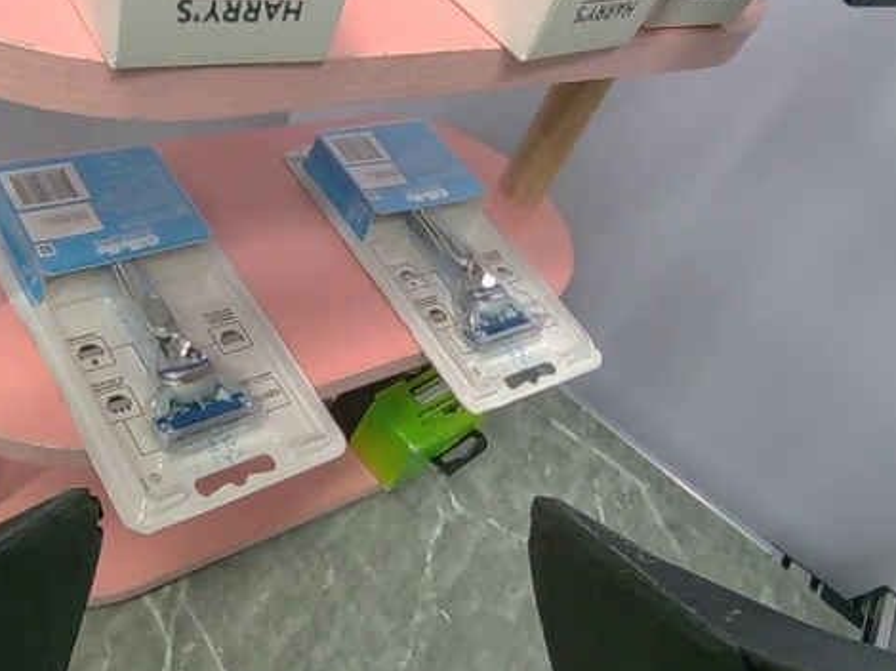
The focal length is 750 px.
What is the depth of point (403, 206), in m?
0.41
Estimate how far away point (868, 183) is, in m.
0.50
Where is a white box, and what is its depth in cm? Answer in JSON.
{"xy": [151, 12], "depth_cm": 15.7}
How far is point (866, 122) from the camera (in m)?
0.48
